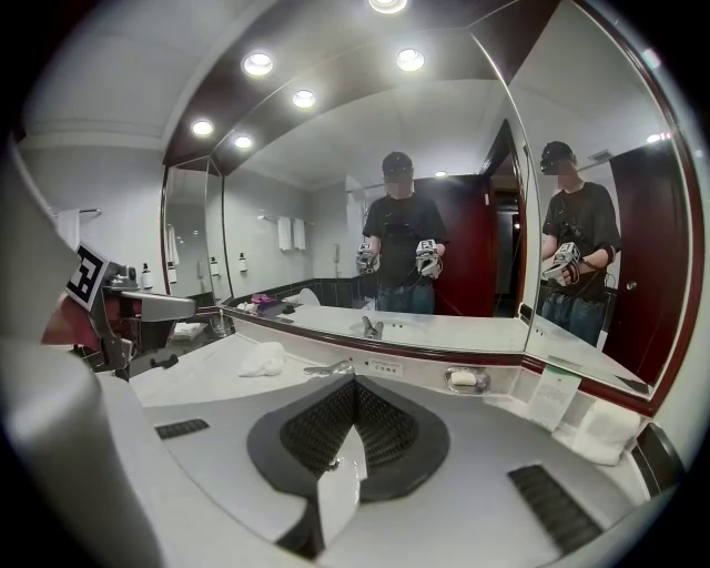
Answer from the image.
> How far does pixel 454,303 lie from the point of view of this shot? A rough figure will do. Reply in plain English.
1.5 m or so.
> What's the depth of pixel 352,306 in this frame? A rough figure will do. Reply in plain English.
Pixel 352,306 sits about 2.1 m away.
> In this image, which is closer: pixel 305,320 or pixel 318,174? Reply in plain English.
Pixel 305,320 is nearer.
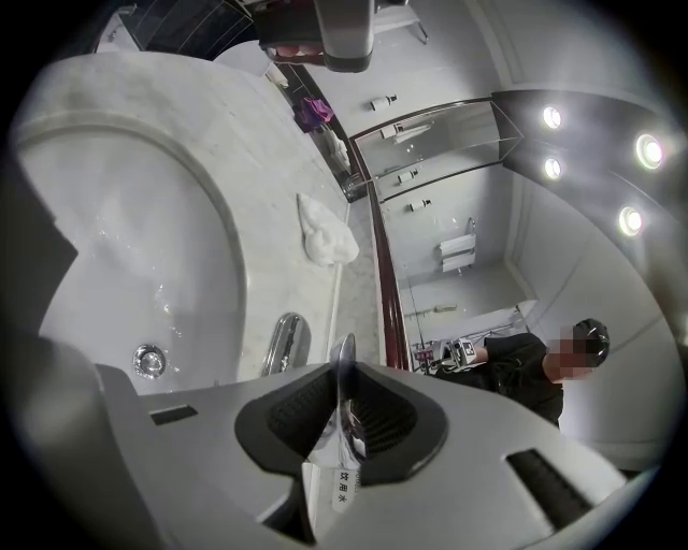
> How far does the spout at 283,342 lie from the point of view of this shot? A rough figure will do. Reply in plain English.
0.2 m or so.
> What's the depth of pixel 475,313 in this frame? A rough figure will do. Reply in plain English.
Pixel 475,313 sits about 1.3 m away.
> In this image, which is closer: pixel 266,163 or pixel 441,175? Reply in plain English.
Pixel 266,163 is nearer.
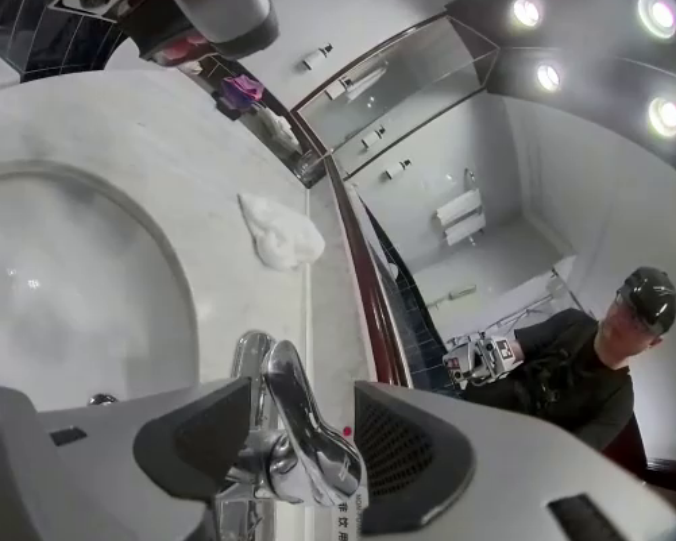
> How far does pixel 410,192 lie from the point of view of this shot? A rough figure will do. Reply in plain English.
1.3 m or so.
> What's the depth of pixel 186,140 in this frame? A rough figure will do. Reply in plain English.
Pixel 186,140 sits about 0.3 m away.
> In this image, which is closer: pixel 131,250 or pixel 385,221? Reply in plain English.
Pixel 131,250 is nearer.
